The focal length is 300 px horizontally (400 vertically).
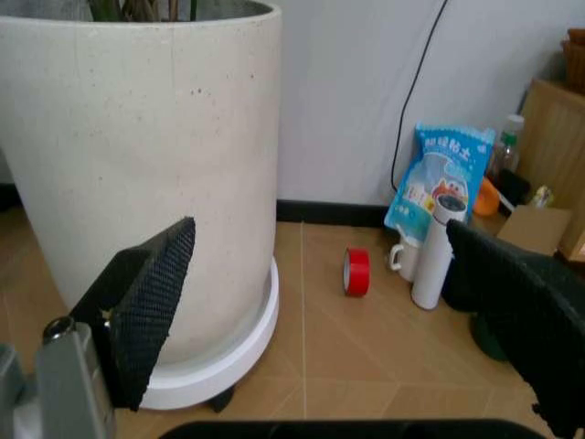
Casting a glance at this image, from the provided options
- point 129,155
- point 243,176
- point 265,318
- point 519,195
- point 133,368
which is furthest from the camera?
point 519,195

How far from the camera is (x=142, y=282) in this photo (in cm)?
7.6

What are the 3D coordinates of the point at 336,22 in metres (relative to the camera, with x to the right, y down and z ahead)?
(0.124, -0.390, 0.763)

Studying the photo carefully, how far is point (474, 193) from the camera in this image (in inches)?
29.43

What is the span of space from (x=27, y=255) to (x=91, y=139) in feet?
2.530

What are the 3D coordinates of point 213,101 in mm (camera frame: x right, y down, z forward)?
(-86, -104, 337)

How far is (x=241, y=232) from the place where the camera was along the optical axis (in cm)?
44.0

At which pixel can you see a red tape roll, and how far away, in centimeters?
(356,273), 73.6 centimeters

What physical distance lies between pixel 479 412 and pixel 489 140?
493 mm

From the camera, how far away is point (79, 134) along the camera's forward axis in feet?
0.992

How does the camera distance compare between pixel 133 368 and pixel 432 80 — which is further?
pixel 432 80

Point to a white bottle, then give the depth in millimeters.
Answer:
[430,251], 708 millimeters

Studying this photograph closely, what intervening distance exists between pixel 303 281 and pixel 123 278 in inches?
29.57

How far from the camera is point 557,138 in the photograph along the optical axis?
701 mm

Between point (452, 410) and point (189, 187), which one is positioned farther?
point (452, 410)

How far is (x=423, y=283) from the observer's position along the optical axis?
0.741 metres

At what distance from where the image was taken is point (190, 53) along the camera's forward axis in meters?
0.305

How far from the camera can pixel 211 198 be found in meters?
0.383

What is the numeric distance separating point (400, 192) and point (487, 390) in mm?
406
